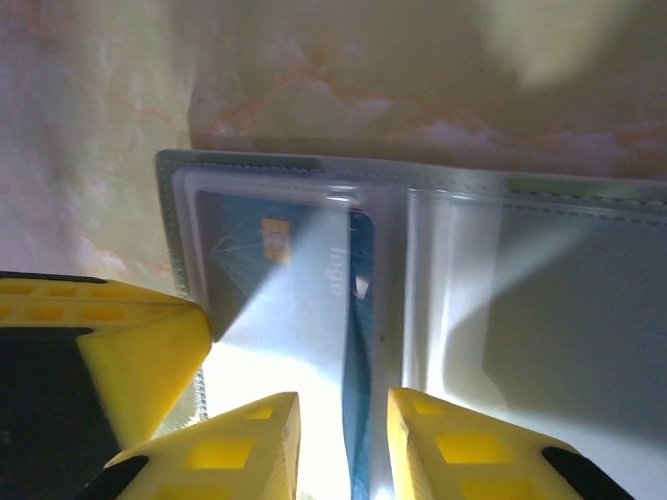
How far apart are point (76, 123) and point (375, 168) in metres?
0.132

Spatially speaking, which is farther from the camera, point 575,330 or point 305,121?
point 305,121

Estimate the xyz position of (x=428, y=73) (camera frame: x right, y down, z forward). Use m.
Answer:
(0.018, -0.035, 0.081)

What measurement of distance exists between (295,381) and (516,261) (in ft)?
0.228

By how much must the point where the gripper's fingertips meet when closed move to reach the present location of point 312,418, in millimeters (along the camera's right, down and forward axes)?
(-9, 12, 24)

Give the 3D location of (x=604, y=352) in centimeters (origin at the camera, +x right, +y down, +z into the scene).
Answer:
(5.1, 1.9, 7.6)

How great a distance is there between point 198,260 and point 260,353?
3.3 centimetres

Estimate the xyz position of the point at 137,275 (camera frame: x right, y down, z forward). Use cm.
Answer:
(-8.2, 1.0, 16.6)

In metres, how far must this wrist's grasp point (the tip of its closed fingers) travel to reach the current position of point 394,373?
0.016

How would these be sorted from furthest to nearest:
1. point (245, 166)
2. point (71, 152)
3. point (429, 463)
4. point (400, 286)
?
point (71, 152) > point (245, 166) > point (400, 286) > point (429, 463)

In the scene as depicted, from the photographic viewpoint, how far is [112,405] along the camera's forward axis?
9.5 cm

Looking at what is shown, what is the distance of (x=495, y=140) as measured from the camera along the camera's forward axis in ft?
0.255

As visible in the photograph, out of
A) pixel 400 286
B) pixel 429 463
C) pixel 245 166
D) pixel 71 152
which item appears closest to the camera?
pixel 429 463

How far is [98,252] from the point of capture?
178mm

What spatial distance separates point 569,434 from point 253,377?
0.281 feet

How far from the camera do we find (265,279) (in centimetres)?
10.9

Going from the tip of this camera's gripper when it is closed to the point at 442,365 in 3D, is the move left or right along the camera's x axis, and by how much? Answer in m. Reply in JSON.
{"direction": "right", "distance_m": 0.023}

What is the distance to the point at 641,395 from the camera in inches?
2.95

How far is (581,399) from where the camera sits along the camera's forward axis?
0.267ft

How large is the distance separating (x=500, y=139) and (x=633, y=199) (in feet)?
0.080

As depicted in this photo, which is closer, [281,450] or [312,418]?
[281,450]

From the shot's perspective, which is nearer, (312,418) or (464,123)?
(464,123)

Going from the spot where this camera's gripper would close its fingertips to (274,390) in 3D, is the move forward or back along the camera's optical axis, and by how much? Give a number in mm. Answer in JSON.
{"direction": "forward", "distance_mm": 30}

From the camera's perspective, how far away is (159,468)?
0.199 ft

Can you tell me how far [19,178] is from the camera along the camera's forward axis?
0.201 meters

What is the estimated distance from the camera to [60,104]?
15.9 centimetres

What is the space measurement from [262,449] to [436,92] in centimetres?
7.3
